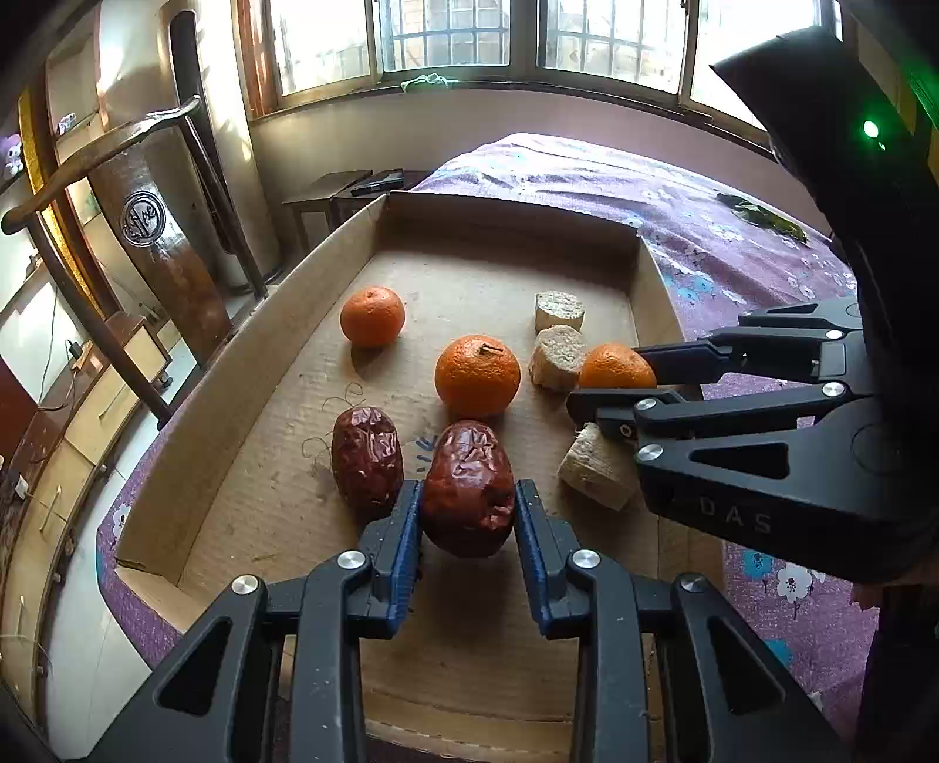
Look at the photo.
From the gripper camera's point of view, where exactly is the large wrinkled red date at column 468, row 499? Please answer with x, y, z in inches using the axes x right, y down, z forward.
0.0, 1.2, 4.0
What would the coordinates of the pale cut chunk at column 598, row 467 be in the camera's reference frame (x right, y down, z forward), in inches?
1.8, 1.0, 4.8
